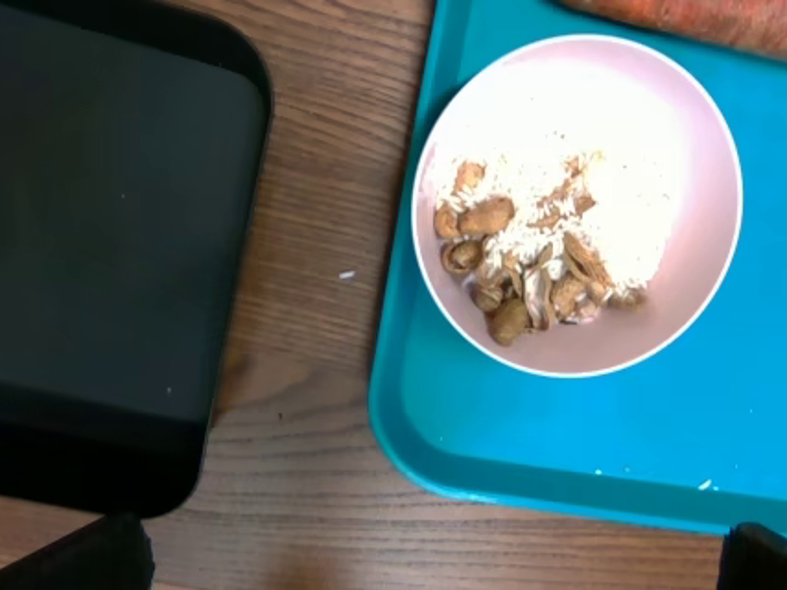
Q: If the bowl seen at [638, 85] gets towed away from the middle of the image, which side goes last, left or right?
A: Left
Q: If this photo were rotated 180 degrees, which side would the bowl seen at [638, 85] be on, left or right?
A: Left
